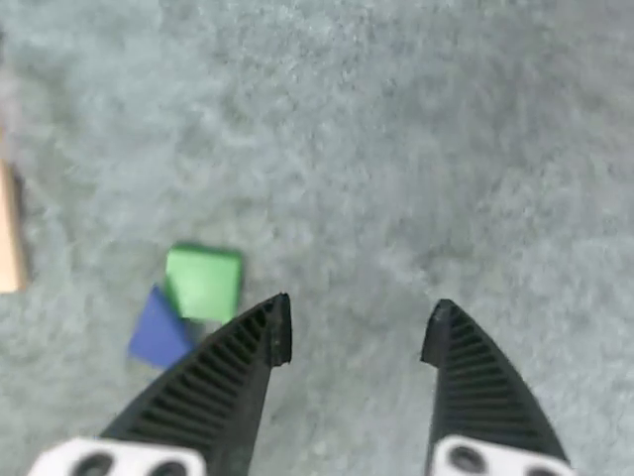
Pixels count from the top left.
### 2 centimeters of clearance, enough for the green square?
no

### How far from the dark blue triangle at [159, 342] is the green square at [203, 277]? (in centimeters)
about 4.2 centimeters

